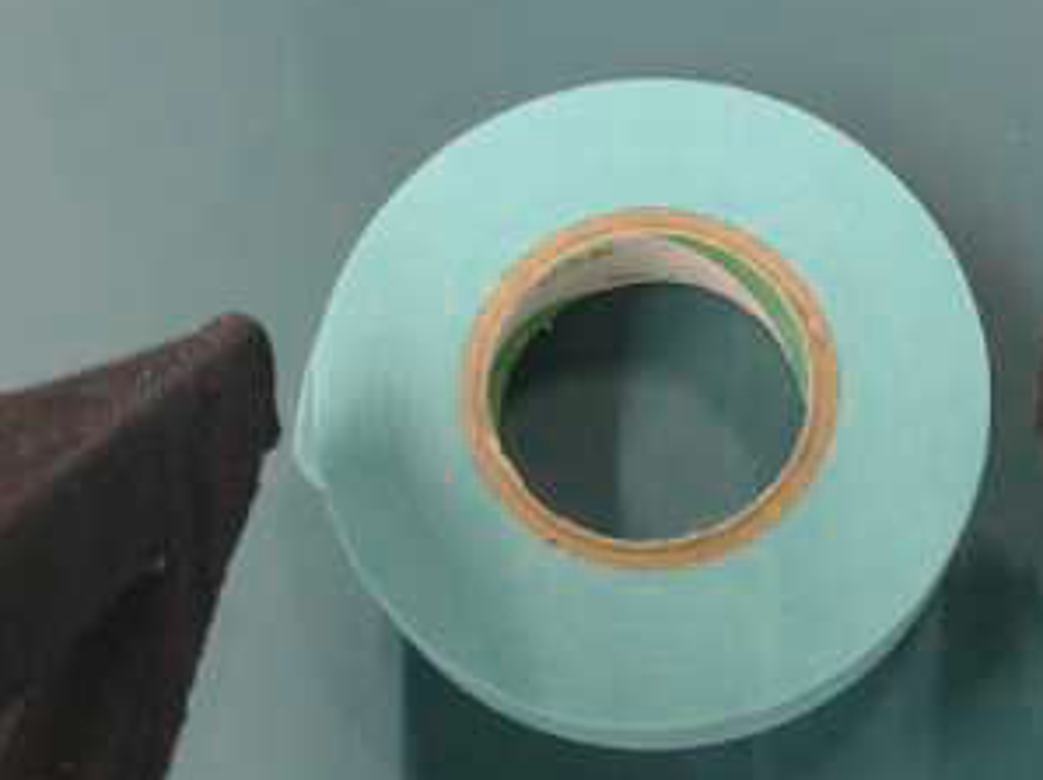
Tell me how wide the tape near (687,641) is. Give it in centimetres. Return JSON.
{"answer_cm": 5.4}
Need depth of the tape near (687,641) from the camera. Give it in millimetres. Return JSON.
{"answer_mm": 172}
